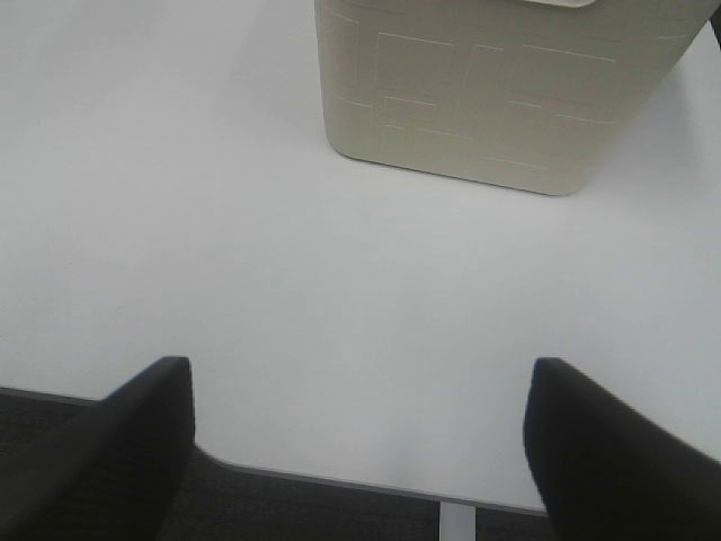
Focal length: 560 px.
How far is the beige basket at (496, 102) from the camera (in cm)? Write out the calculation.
Actual span ≈ 22.7 cm
Opposite edges: (322, 98), (648, 98)
Span in pixels = 648 − 322 = 326 px
Depth = focal length × actual span / span in pixels = 560 × 22.7 / 326 = 39.0 cm
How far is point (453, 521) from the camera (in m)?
0.329
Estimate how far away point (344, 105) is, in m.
0.427
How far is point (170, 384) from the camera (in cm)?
10.0
